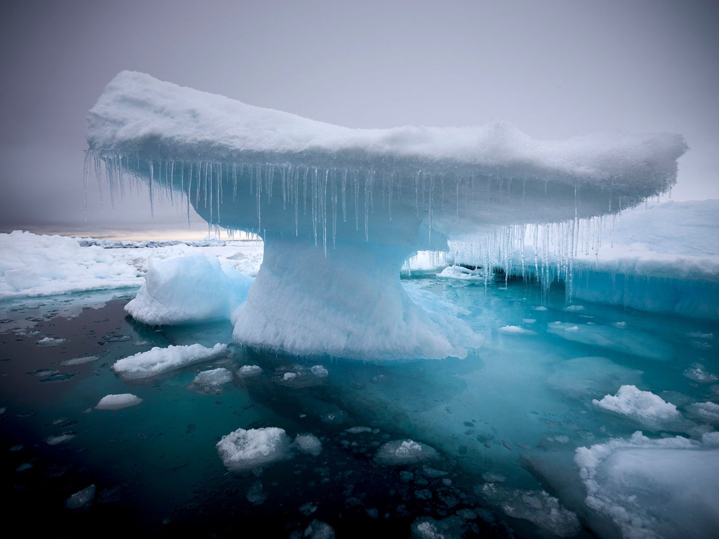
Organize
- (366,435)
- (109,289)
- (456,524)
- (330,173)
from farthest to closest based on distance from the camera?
(109,289) > (330,173) > (366,435) > (456,524)

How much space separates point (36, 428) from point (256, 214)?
3219mm

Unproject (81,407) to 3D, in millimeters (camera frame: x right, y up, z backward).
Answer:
(-2690, -1332, -2798)

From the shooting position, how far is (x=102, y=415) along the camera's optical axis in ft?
8.82

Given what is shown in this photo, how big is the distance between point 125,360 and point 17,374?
1.16 metres

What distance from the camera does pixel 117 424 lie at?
256 centimetres

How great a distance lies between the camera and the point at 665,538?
4.90 ft

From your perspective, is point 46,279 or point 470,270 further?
point 470,270

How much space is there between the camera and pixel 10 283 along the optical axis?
9.00 meters

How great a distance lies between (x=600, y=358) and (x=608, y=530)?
3.71 meters

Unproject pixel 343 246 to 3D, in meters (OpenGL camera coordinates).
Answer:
(-0.24, 0.35, -4.49)

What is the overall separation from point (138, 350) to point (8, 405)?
1.57 metres

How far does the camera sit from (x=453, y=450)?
2.33m

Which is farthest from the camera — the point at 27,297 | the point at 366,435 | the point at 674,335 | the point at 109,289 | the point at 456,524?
the point at 109,289

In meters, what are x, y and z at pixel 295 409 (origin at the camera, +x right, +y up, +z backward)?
(-0.63, -1.38, -2.85)

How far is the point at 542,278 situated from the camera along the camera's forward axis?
11516 mm

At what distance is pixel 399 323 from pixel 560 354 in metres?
2.74

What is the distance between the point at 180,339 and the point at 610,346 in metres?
7.35

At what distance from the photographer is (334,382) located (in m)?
3.45

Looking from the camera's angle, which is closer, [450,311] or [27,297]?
[450,311]

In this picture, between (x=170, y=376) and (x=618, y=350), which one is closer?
(x=170, y=376)

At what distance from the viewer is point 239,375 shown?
140 inches

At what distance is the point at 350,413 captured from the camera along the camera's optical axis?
111 inches
